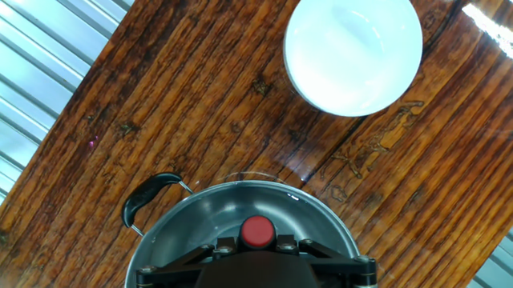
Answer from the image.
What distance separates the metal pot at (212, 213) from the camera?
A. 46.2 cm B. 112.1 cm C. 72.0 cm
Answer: A.
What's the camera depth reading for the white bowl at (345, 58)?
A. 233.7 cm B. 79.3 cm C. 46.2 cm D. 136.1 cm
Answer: C.
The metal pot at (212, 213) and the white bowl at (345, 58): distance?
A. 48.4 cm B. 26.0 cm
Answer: B.
